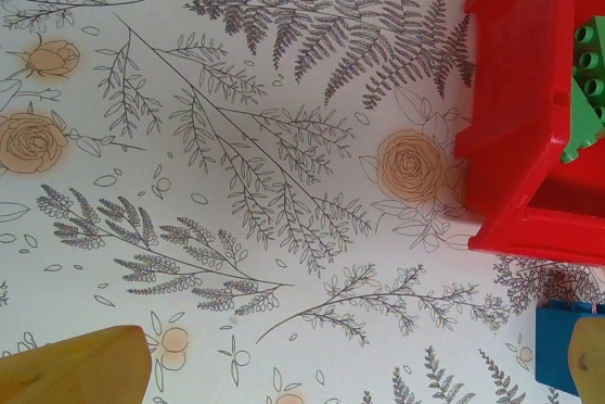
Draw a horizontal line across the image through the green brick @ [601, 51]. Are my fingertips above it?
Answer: No.
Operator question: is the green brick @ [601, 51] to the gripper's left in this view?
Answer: No.
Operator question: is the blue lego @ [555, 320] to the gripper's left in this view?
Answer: No.
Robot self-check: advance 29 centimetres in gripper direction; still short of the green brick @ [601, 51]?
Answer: No.
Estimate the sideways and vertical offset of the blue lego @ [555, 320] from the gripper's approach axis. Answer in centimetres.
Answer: 10.3 centimetres right / 8.2 centimetres down.
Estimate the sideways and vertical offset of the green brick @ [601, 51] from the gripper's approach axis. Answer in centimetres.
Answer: 13.6 centimetres right / 3.9 centimetres up.
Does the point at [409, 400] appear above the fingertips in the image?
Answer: No.
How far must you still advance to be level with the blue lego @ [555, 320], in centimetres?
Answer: Roughly 9.4 centimetres.
